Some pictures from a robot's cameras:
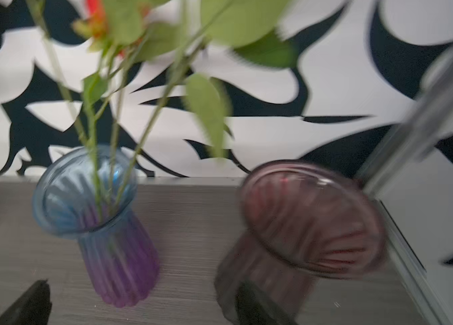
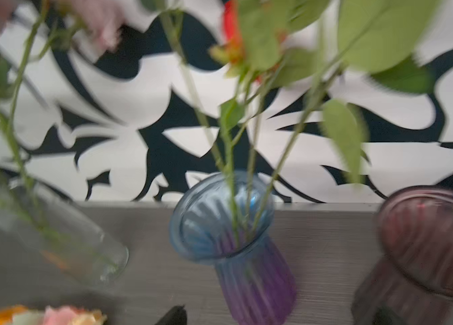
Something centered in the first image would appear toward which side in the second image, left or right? right
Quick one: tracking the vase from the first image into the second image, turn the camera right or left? right
